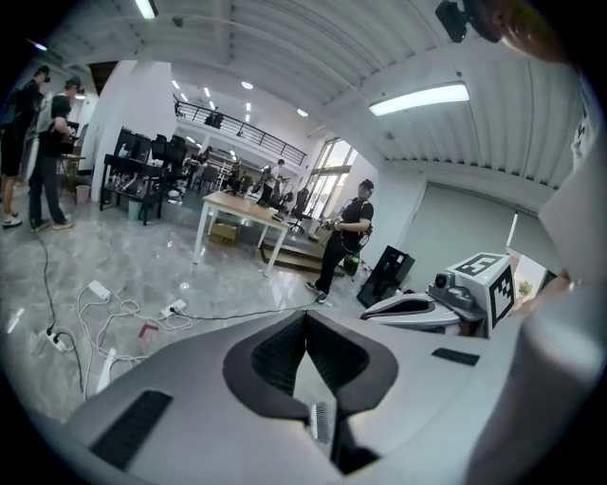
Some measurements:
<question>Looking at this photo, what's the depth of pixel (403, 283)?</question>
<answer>7.7 feet</answer>
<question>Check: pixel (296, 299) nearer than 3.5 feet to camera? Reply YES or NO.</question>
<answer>NO</answer>
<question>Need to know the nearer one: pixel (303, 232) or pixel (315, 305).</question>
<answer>pixel (315, 305)</answer>
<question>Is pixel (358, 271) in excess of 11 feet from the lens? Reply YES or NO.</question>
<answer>NO</answer>
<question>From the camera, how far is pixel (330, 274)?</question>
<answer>6.2 feet</answer>
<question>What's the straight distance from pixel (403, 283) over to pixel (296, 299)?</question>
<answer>6.9 feet</answer>
